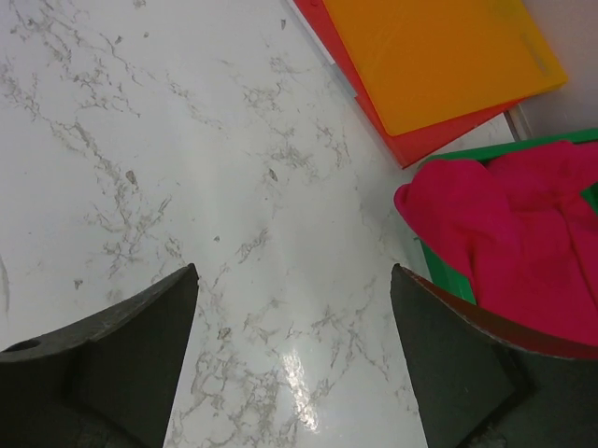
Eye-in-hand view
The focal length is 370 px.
Operator: how far to the red cloth at (511, 223) from the fingertips
Robot: 22.1 centimeters
